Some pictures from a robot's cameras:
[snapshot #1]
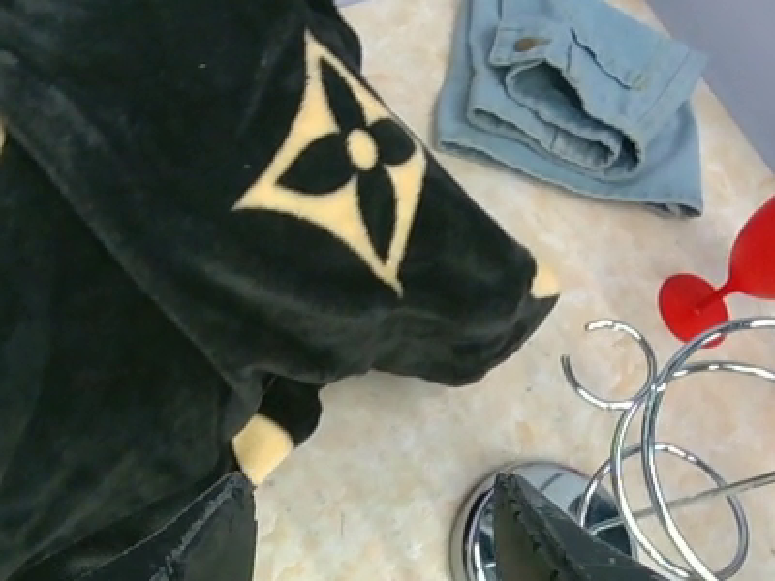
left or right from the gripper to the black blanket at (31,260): left
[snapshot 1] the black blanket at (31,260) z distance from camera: 334mm
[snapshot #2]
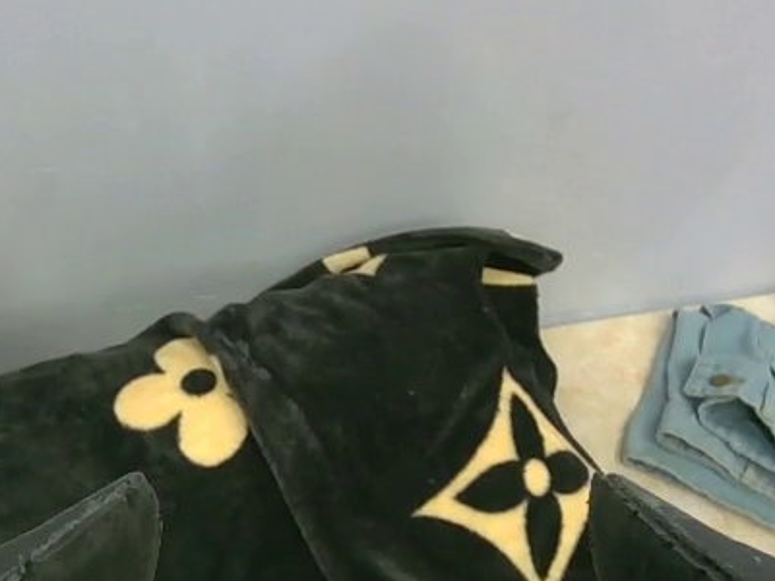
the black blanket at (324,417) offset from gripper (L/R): left 30mm
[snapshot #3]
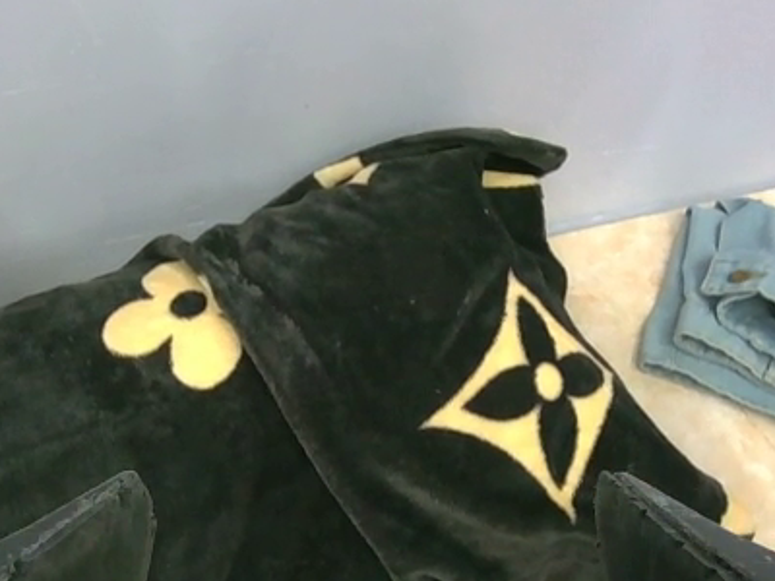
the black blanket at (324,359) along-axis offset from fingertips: 205mm
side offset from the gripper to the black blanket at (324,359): left 28mm
